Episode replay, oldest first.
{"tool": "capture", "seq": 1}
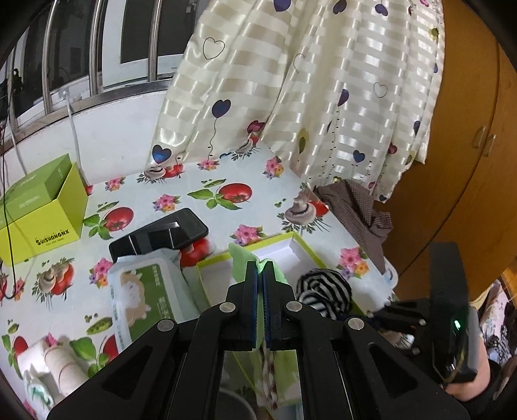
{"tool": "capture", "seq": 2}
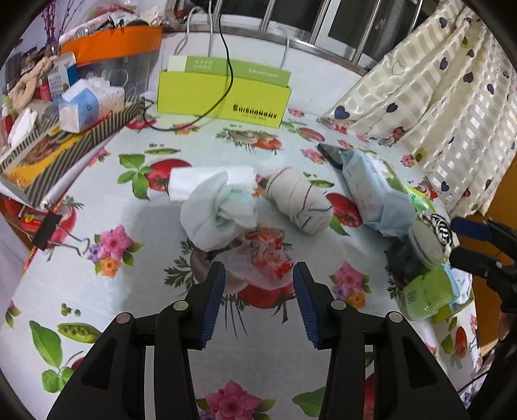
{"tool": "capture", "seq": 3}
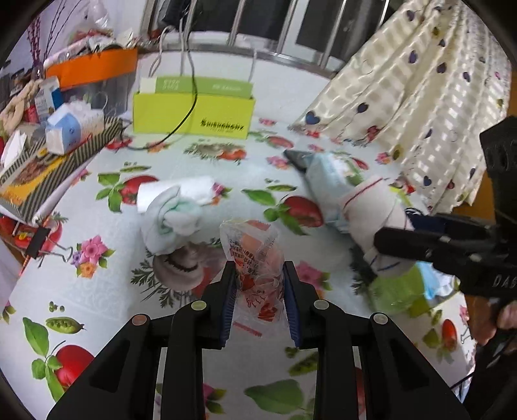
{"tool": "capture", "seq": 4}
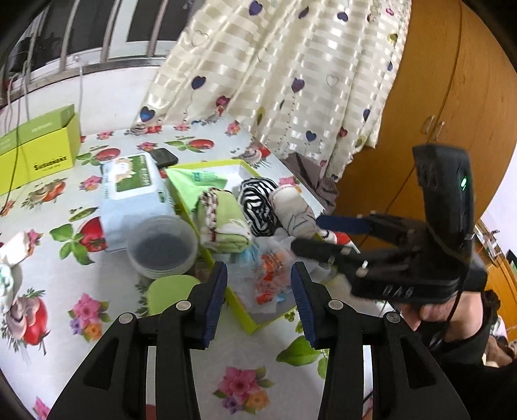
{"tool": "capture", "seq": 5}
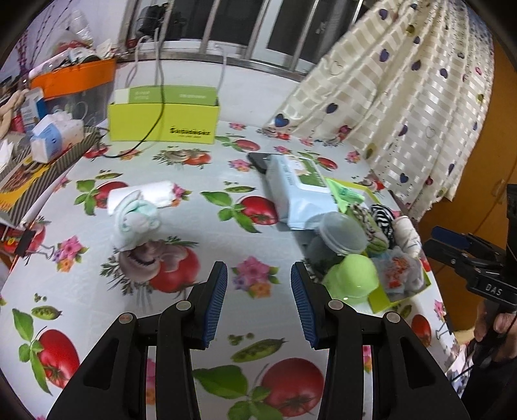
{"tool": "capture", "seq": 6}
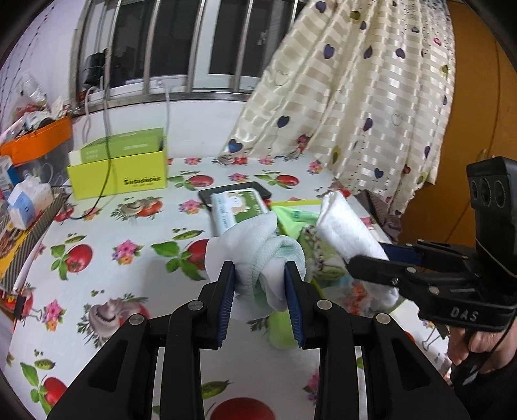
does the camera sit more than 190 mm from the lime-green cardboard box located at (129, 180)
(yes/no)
yes

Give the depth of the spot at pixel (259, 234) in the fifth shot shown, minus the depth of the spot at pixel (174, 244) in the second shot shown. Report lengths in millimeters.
103 mm

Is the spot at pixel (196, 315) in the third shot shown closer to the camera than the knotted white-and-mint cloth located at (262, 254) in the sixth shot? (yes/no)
yes

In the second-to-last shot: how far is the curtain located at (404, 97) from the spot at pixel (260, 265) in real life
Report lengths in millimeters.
750 mm

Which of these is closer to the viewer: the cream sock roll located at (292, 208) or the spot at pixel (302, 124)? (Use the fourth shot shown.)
the cream sock roll located at (292, 208)

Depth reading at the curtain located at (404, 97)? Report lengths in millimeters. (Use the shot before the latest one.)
464 mm

